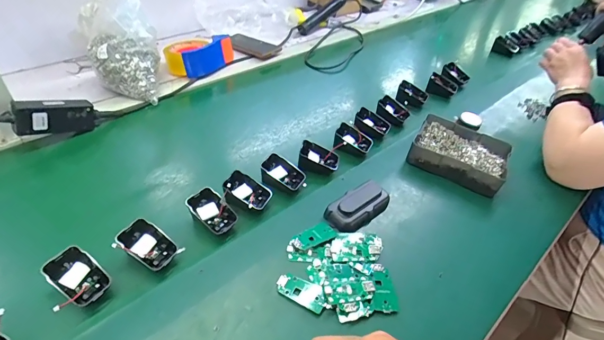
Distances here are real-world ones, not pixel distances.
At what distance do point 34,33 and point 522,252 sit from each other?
107.2cm

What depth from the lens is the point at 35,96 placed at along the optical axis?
741mm

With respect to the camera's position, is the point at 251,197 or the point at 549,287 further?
the point at 549,287

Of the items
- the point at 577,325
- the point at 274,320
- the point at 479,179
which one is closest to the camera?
the point at 274,320

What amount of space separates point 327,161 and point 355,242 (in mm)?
176

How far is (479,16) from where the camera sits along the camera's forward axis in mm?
1427

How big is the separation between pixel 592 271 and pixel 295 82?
2.472 feet

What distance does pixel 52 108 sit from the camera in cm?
59.6

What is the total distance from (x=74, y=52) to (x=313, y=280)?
2.626 ft

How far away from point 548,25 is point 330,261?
53.09 inches

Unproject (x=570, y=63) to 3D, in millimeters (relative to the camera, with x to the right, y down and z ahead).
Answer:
(569, -225, 753)

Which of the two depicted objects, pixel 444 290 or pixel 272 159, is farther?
pixel 272 159

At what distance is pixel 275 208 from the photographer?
1.809ft

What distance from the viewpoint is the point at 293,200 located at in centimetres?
56.5

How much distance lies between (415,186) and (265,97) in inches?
19.47

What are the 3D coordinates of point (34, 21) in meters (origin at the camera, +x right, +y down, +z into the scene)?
(-0.595, -0.330, 0.790)

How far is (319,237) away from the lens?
49.7 cm

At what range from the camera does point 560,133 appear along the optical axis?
0.598 metres

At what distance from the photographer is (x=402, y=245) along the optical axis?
1.692ft

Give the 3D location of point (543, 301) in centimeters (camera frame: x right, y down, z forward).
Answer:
(51.3, 28.0, 75.6)

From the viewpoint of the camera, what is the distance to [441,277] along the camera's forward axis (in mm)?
482

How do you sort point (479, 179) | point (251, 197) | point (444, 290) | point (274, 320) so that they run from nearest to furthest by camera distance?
point (274, 320) → point (444, 290) → point (251, 197) → point (479, 179)

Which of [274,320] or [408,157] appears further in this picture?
[408,157]
